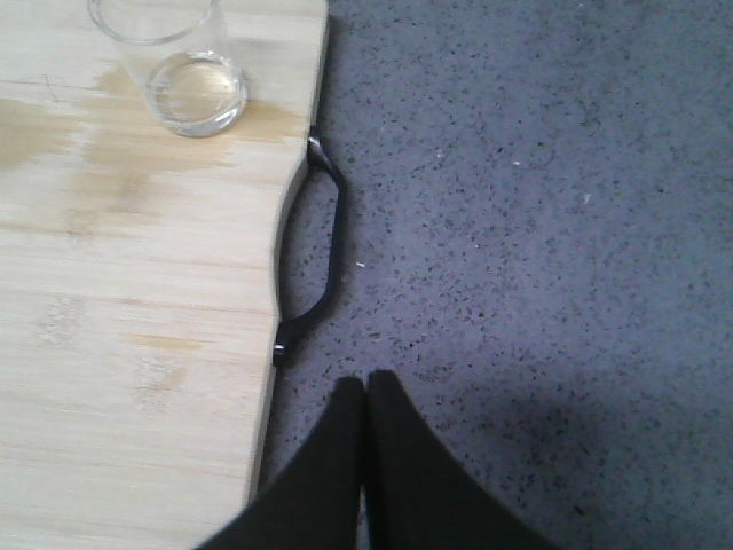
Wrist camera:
The camera's distance to the surface at <150, 527> comes out to 0.194 meters.
The surface at <337, 85> sits 0.295 meters from the camera.
The surface at <270, 421> is at a depth of 0.225 meters.
Of the surface at <308, 68> and the surface at <135, 283>, the one sitting further away is the surface at <308, 68>.
